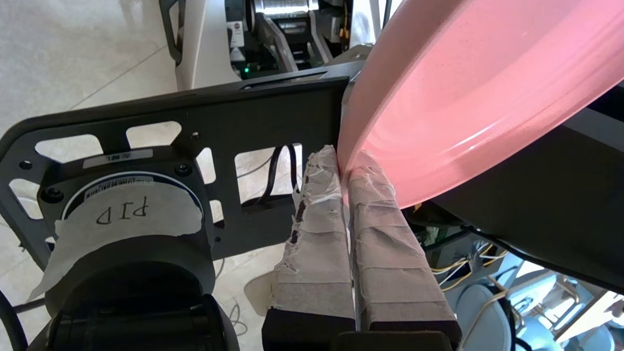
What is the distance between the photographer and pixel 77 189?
0.689ft

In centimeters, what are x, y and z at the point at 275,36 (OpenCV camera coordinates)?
(-8.9, -34.1, 85.2)

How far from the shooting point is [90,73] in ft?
3.171

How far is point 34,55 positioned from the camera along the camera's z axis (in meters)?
0.901

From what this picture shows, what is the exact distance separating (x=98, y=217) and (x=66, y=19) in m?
0.961

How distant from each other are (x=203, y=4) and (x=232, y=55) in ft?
0.467

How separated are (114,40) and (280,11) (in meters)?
0.471

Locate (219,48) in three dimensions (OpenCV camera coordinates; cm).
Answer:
(-22.0, -30.5, 83.2)

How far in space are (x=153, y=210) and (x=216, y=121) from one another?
2.99 inches

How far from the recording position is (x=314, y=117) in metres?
0.260

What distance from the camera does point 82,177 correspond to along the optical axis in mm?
208

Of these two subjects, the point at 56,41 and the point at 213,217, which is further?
the point at 56,41

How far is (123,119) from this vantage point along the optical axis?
21.7cm

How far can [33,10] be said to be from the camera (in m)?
0.852

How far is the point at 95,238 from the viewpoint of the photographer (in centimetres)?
17.2

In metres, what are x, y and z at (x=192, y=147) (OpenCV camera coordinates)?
(-0.083, -0.020, 0.242)

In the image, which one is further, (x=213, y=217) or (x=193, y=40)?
(x=193, y=40)

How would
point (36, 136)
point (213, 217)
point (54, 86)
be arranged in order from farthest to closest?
point (54, 86) → point (213, 217) → point (36, 136)

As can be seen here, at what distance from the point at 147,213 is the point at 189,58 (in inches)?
28.91

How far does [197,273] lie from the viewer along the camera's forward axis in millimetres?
183

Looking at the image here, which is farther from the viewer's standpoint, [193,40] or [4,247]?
[4,247]

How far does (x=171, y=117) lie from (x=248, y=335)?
74.25 inches

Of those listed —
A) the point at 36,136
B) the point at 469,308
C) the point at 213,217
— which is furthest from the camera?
the point at 469,308
